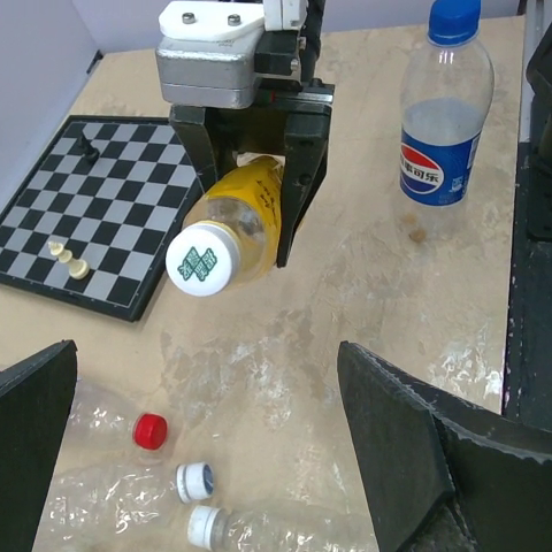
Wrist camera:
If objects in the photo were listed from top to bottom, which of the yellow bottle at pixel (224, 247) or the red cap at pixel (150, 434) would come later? The red cap
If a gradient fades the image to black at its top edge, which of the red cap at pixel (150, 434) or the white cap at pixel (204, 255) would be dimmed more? The white cap
